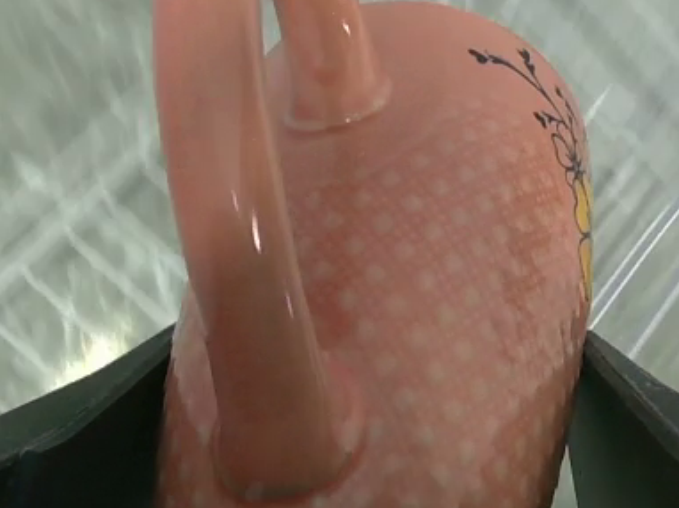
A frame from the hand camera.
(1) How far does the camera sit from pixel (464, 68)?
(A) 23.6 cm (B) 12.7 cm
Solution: (B) 12.7 cm
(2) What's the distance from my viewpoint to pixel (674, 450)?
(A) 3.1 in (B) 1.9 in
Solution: (A) 3.1 in
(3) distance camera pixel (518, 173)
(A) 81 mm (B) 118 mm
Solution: (B) 118 mm
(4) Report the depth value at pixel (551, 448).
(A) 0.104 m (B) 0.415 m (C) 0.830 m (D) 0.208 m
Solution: (A) 0.104 m
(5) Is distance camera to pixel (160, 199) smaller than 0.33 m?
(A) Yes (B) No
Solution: (B) No
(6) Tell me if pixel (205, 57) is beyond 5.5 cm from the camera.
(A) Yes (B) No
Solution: (A) Yes
